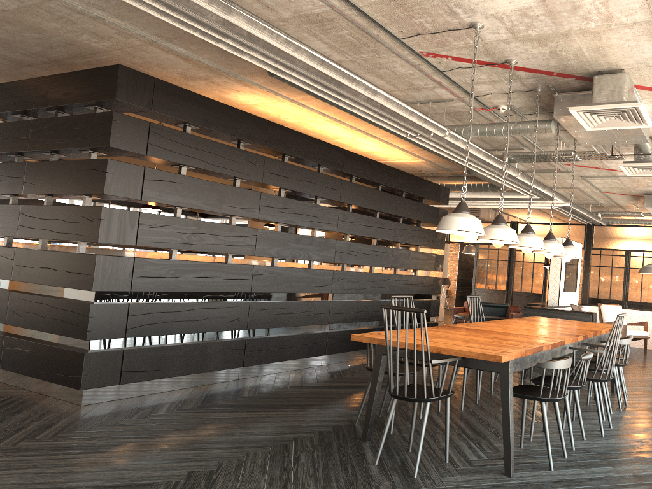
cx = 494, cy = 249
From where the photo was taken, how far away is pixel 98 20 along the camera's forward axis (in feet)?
14.2

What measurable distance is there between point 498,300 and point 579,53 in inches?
431

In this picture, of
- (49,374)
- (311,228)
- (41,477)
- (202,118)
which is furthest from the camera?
(311,228)

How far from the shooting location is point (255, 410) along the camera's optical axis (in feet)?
14.6

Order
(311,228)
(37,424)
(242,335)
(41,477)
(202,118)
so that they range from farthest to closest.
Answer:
(311,228)
(242,335)
(202,118)
(37,424)
(41,477)

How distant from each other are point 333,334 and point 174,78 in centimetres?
337

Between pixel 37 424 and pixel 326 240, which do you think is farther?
pixel 326 240

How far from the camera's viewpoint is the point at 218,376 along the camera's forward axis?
17.4ft

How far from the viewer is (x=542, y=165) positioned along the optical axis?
842 centimetres

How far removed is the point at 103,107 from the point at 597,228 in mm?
10063

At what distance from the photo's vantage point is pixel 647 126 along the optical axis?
4757mm

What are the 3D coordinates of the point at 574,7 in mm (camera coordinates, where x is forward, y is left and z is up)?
(3556, -532, 1624)

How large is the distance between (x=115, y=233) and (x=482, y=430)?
3395 millimetres

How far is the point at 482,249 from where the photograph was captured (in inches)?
595

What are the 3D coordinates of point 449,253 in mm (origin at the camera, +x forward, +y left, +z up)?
(19806, 1651, -122)

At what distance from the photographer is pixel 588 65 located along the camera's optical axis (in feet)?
14.7

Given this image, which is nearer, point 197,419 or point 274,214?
point 197,419

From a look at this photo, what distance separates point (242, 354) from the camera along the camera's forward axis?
5.48m

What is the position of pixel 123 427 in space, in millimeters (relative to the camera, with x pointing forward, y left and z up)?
(3754, 2624, -1259)

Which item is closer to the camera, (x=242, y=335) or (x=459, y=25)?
(x=459, y=25)

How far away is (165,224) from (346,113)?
2.50 metres

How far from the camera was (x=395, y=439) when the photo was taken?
3.94 m

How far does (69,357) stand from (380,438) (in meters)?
2.62
